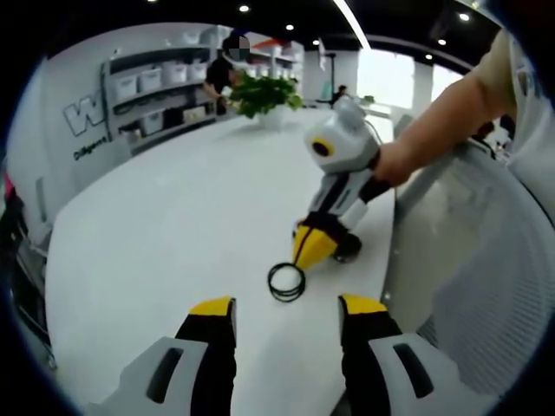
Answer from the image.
- What is the depth separation between the point at <255, 367> and the potted plant seen at <261, 91>, the farther of the two? In inches, please. Return JSON.
- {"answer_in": 22.2}
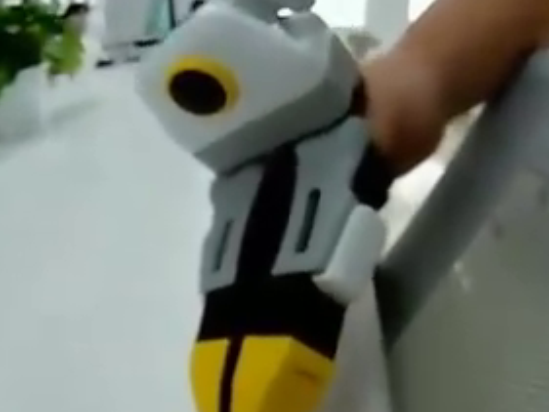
- What is the depth separation between the point at <270, 38> and the point at <436, 344>, the farther of the two? In inches, please. Return JSON.
- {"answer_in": 3.7}
